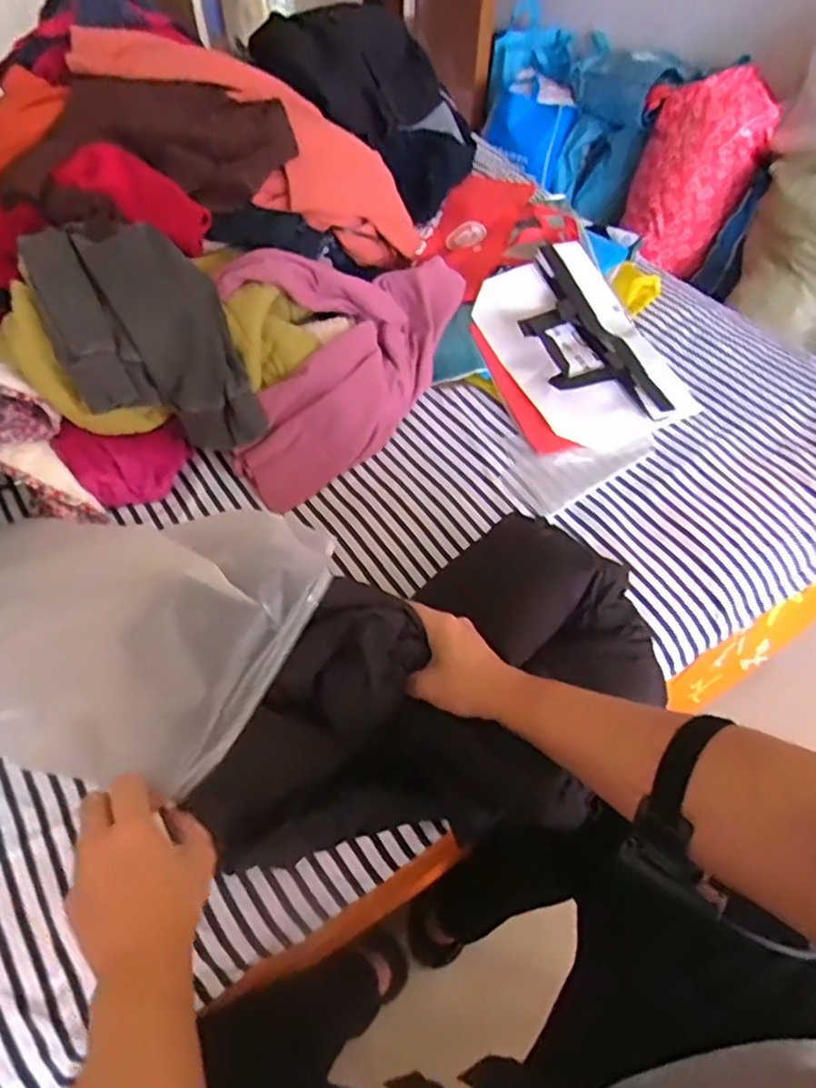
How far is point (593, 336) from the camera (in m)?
0.949
